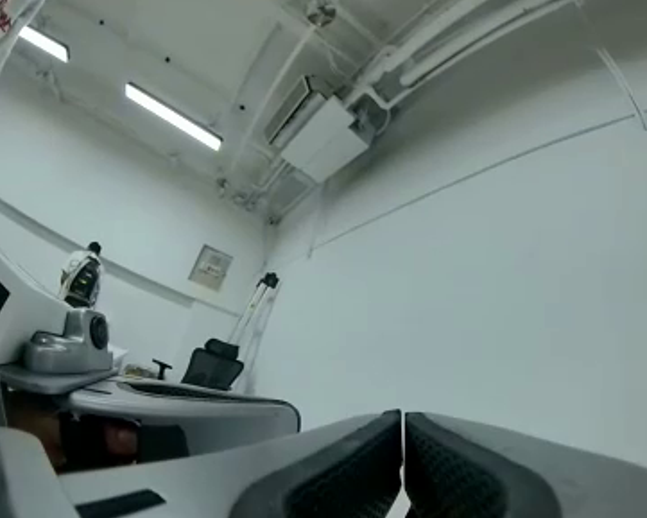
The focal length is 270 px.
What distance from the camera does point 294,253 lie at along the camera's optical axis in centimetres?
319.0

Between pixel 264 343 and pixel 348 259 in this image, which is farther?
pixel 264 343

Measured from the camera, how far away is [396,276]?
1.491m

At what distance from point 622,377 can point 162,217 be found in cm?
477.6

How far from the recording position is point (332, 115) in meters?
2.192

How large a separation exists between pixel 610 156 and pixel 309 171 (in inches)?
103.88

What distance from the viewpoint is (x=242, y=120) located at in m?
3.204

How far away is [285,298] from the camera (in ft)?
9.384

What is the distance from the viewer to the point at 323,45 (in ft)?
7.155

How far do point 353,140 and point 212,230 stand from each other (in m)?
2.748

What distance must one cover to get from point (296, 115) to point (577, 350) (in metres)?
2.621

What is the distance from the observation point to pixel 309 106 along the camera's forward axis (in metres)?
2.247

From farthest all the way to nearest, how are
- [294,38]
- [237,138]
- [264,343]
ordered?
[237,138] → [264,343] → [294,38]

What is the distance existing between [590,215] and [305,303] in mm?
2119

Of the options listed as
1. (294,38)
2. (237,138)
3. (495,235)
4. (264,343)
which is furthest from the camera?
(237,138)

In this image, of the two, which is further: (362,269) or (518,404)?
(362,269)

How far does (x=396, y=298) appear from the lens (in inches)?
55.62

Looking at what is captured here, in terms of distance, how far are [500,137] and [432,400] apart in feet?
4.626

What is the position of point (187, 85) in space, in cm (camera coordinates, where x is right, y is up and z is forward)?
(-170.0, 201.7, 293.9)

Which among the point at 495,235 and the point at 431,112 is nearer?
the point at 495,235

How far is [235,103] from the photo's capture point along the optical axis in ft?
9.871

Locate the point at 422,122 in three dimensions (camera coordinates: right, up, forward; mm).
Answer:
(759, 1147, 2011)

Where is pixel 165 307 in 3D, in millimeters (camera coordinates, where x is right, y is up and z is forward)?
(-2222, -636, 3707)
